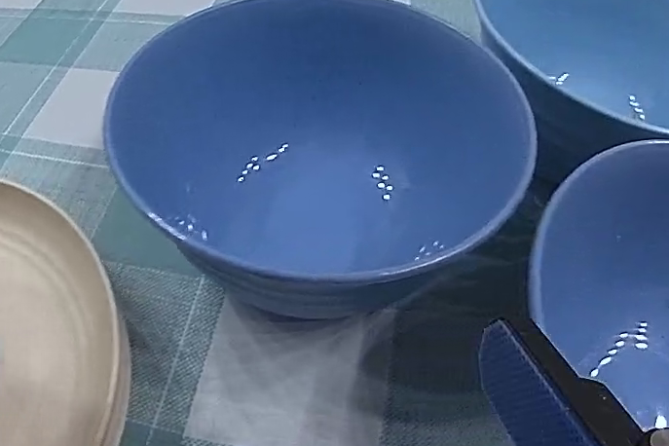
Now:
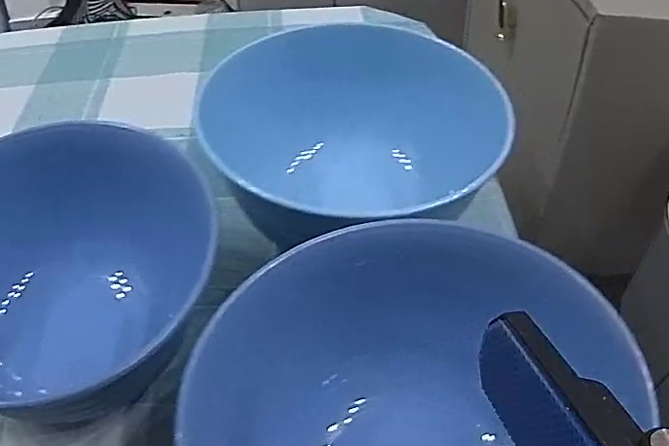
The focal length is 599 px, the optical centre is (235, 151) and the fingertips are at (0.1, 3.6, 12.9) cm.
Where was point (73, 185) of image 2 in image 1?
[333, 60]
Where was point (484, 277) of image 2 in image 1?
out of view
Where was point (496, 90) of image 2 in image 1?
out of view
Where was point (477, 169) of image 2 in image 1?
out of view
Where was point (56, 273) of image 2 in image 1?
[304, 154]
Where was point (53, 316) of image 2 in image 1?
[292, 200]
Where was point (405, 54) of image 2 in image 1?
[652, 1]
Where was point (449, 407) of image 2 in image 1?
out of view
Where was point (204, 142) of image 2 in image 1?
[498, 35]
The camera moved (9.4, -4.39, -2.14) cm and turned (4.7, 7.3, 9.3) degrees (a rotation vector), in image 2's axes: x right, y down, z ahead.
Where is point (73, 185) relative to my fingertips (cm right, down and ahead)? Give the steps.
In image 1: (333, 60)
Lens distortion: small
Without the rotation = (333, 60) rotated by (-4.7, -7.3, -9.3) degrees = (244, 102)
Shift in x = 244 - 73 = 171 px
Pixels from centre = 244 - 235 = 9 px
Depth = (focal length × move right - pixels from centre × move ahead) / shift = (599 × 9.4 - 9 × (-2.14)) / 171 = (5630.6 - (-19.26)) / 171 = 5649.86 / 171 = 33.0 cm
Right of the camera ≈ -9.2 cm
Down from the camera ≈ 1.9 cm
From the fingertips = (right, down, depth) - fingertips = (-9.2, 1.9, 33.0) - (0.1, 3.6, 12.9) = (-9.3, -1.7, 20.1) cm
Would closing now pinch that exact spot? no
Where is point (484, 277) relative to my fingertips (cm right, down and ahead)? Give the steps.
In image 1: out of view, so can't triangulate
Estimated depth ≈ 23.1 cm
Right of the camera ≈ 10.4 cm
Down from the camera ≈ 5.3 cm
From the fingertips = (right, down, depth) - fingertips = (10.4, 5.3, 23.1) - (0.1, 3.6, 12.9) = (10.3, 1.7, 10.2) cm
Would closing now pinch that exact spot? no
